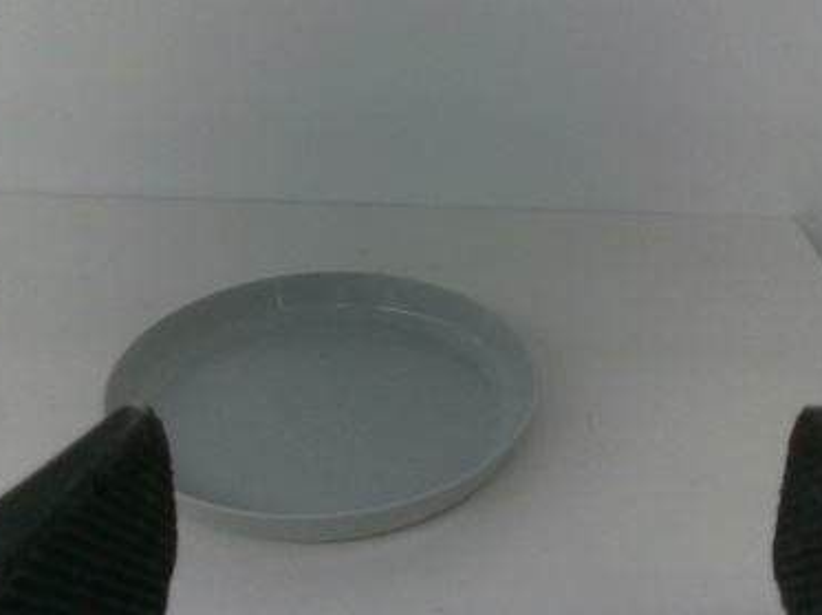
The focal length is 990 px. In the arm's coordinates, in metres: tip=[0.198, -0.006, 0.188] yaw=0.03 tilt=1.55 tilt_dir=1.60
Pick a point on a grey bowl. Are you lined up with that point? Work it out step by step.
Grey bowl: pixel (333, 384)
Going straight down, the gripper lands: below the image
Offset right in the image ≈ -0.047 m
Offset up in the image ≈ 0.305 m
Image right, in the arm's axes = (cos(yaw), sin(yaw)) = (cos(0.03), sin(0.03)) = (1.000, 0.030)
Image up, in the arm's axes = (-sin(yaw), cos(yaw)) = (-0.030, 1.000)
Move = offset right * image right + offset up * image up = -0.047 * (1.000, 0.030) + 0.305 * (-0.030, 1.000) = (-0.056, 0.304) m
Target = tip + move = (0.198, -0.006) + (-0.056, 0.304) = (0.142, 0.298) m
Distance to move = sqrt((-0.056)^2 + 0.304^2) = 0.309 m
Lined up (within 0.02 m)? 0.309 >= 0.02, so no
